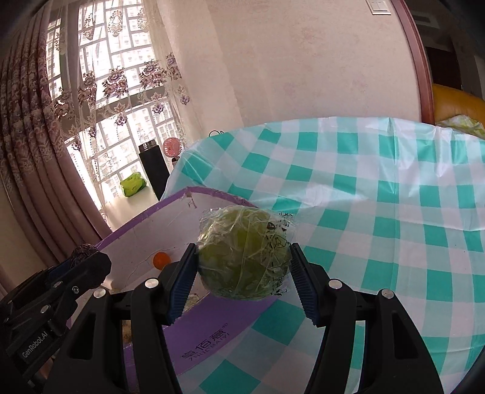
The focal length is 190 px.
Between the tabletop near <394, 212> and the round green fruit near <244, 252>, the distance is 37.9 cm.
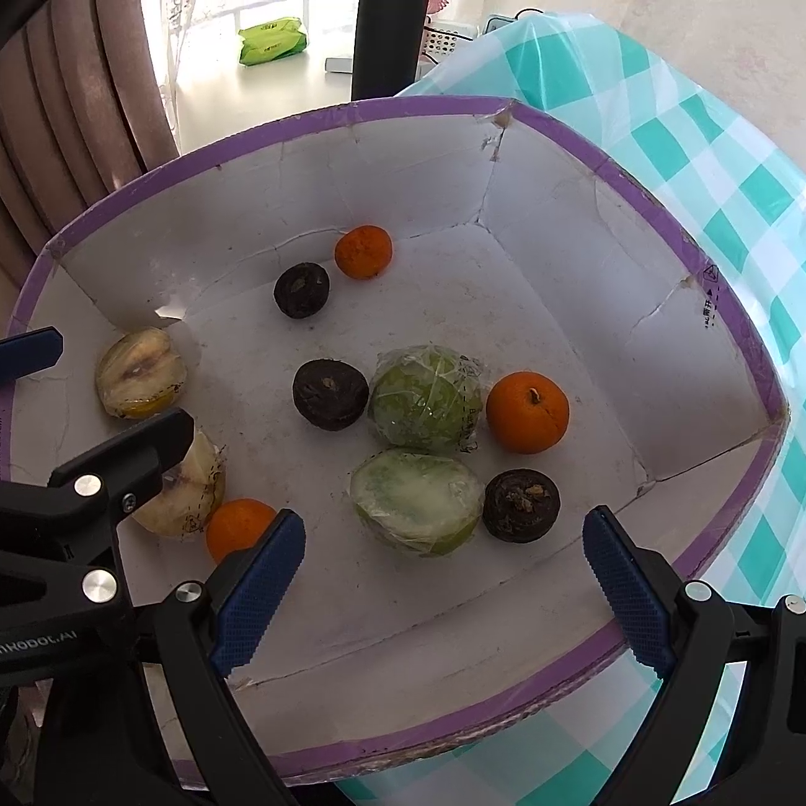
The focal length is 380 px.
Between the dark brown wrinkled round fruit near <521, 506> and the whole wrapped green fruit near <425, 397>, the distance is 7.2 cm.
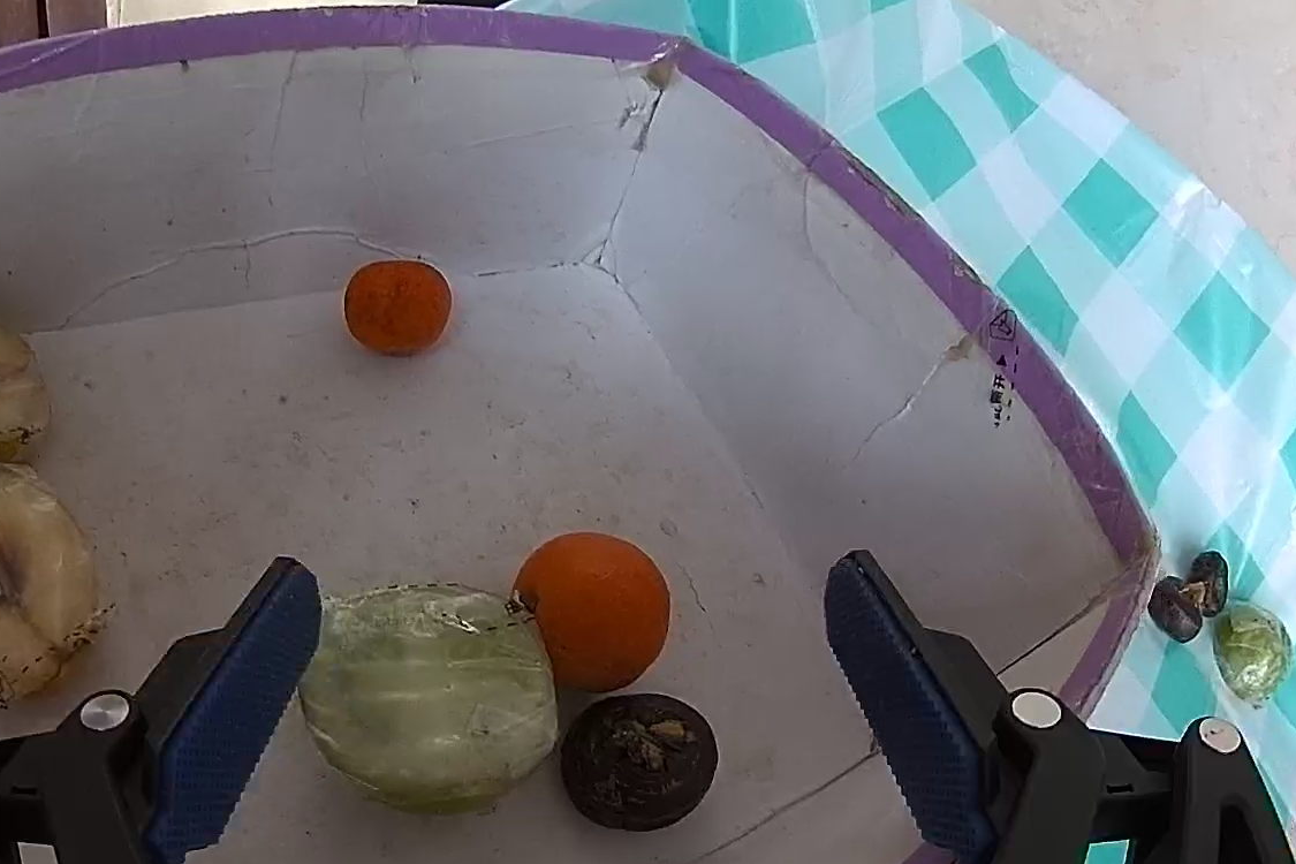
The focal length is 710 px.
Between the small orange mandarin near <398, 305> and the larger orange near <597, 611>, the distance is 13.4 cm.
